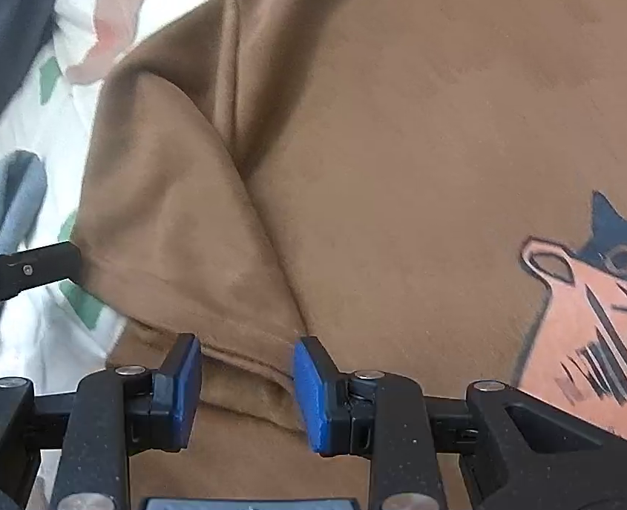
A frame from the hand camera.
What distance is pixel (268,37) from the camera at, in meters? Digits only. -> 0.262
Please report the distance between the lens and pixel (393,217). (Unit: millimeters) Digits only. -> 210
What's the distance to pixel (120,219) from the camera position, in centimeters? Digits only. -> 25.7
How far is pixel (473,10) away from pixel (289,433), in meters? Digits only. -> 0.197
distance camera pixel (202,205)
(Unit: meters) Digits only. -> 0.241
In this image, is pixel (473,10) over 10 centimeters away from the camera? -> yes
